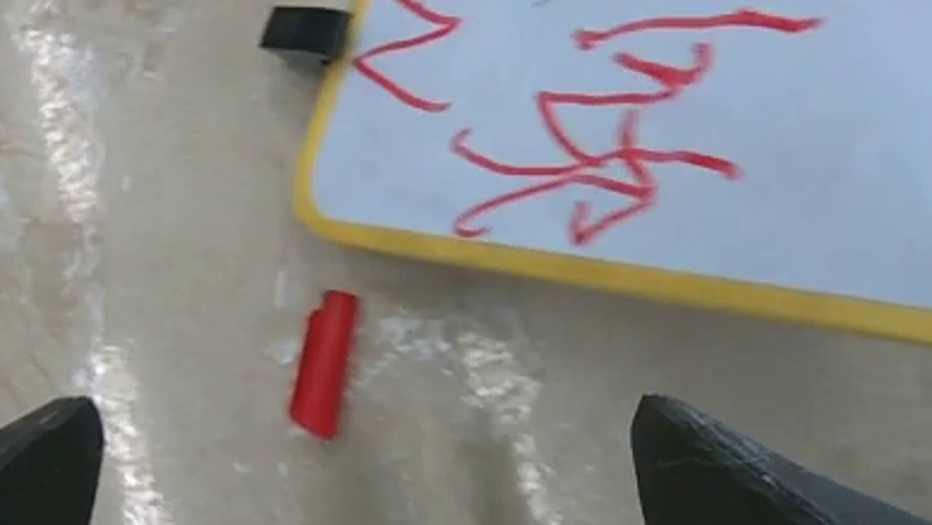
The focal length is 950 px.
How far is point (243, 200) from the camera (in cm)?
28.6
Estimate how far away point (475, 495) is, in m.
0.275
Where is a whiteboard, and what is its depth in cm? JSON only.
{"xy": [741, 8], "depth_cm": 19.4}
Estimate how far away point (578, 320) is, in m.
0.280
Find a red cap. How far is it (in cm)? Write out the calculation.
Location: (331, 324)
Opposite edges: (311, 431), (336, 291)
Size in pixels = √((336 - 311)² + (431 - 291)²) = 142 px
Physical size ≈ 4.1 cm
Depth = focal length × physical size / size in pixels = 950 × 4.1 / 142 = 27.4 cm
